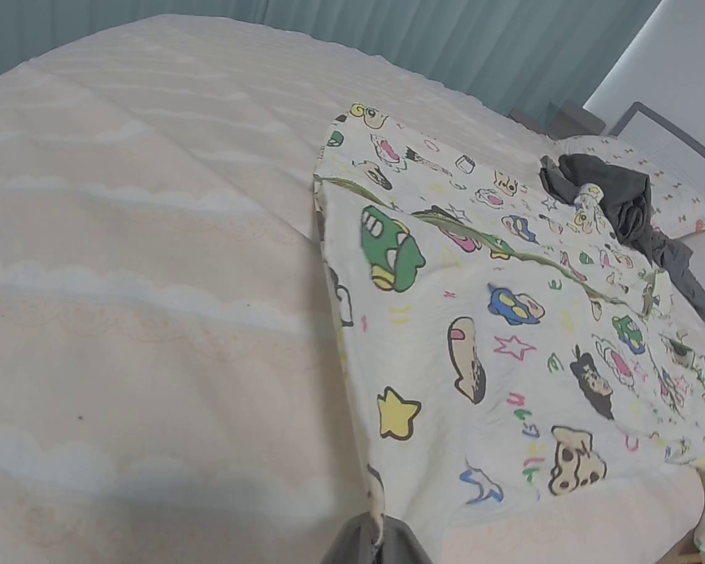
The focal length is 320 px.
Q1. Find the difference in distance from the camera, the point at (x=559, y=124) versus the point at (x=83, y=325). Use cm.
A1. Around 144 cm.

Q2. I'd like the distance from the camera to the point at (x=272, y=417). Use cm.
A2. Around 11 cm.

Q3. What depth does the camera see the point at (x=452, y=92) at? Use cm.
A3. Around 108 cm.

